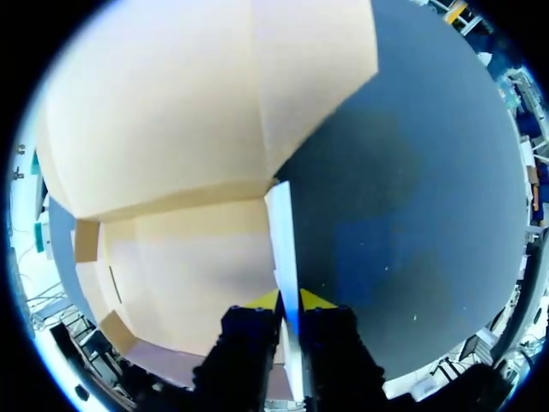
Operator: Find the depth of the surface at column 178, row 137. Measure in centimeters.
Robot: 10.0 centimeters
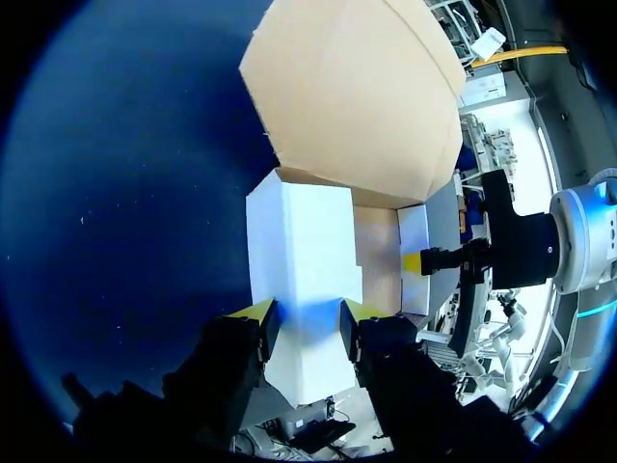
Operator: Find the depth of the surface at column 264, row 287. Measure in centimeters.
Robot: 11.3 centimeters
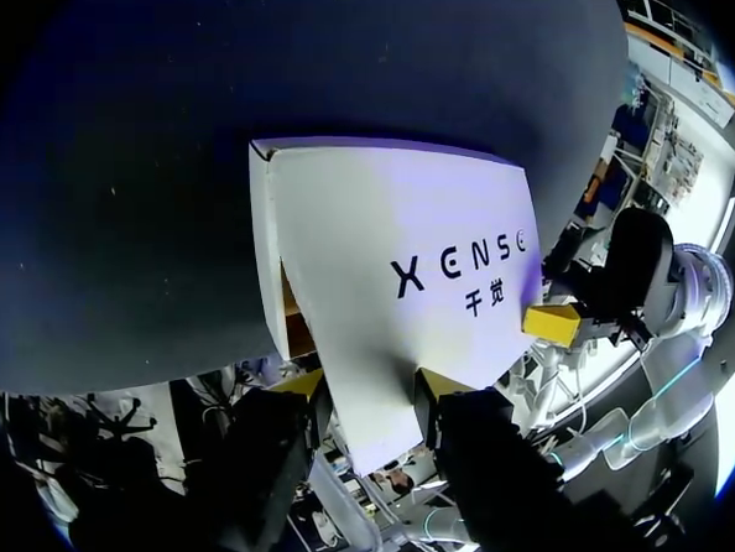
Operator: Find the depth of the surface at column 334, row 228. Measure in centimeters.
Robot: 9.1 centimeters
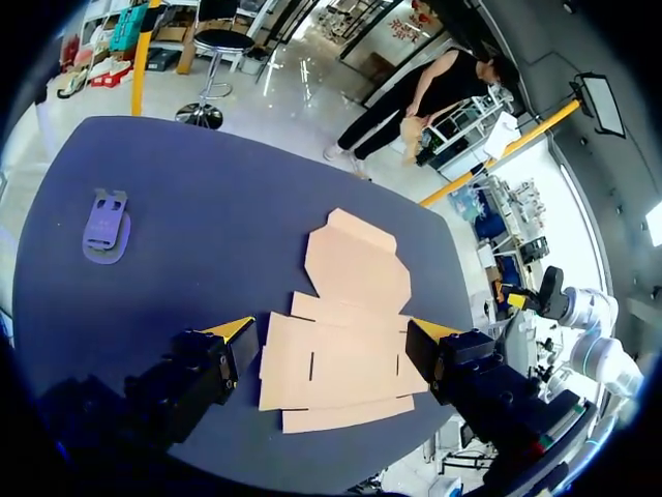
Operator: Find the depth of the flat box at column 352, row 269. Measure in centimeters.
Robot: 39.4 centimeters
